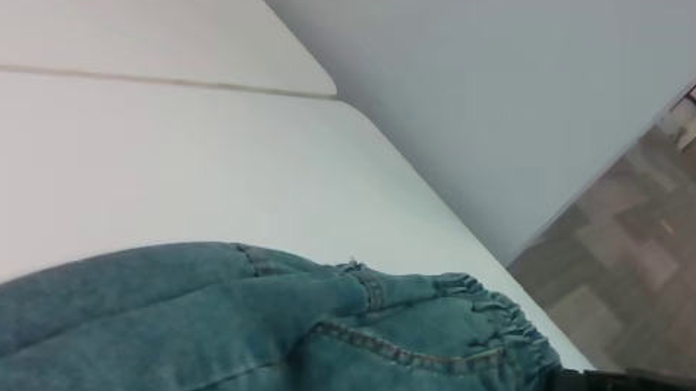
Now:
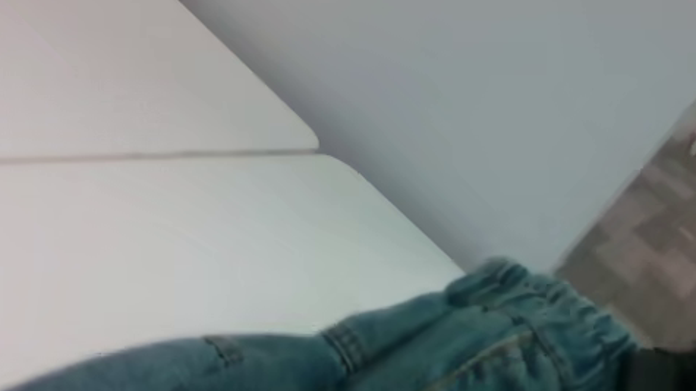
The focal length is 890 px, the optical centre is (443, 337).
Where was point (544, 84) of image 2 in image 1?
[550, 53]
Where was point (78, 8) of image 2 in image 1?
out of view
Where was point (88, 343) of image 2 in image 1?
[144, 234]
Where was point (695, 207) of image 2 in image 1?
[677, 200]
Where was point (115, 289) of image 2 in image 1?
[164, 192]
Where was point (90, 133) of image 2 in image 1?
[140, 55]
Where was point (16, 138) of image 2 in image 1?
[79, 51]
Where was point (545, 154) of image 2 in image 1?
[546, 119]
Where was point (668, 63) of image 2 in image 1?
[665, 45]
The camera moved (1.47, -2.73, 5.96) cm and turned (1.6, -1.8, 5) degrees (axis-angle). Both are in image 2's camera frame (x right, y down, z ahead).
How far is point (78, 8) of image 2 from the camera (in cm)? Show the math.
Same point in image 1: out of view, so can't triangulate
Depth ≈ 61.3 cm
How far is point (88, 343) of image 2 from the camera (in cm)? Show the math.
Same point in image 1: (144, 234)
Lens distortion: small
Without the rotation = (144, 234) rotated by (-1.6, 1.8, -5) degrees = (169, 285)
Parallax in x = 169 - 88 = 81 px
Pixels from centre = 169 - 443 = -274 px
Depth = (focal length · move right - pixels from centre · move ahead) / parallax = (890 · 1.47 - (-274) · 5.96) / 81 = (1308.3 - (-1633.04)) / 81 = 2941.34 / 81 = 36.3 cm
